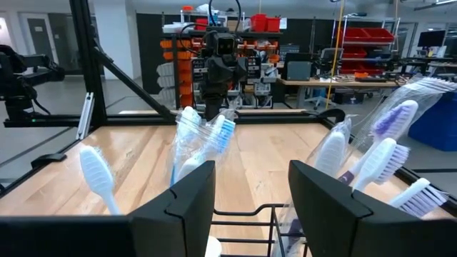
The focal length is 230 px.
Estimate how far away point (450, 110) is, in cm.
251.1
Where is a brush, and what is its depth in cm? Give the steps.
Position in the image: (388, 157)
Endpoints: (368, 156), (389, 177)
Apparent span = √((389 - 368)² + (177 - 156)²) = 30 px
Real span ≈ 1.9 cm
Depth = focal length · real span / apparent span = 230 · 1.9 / 30 = 14.6 cm
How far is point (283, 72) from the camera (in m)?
2.401
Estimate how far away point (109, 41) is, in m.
5.046
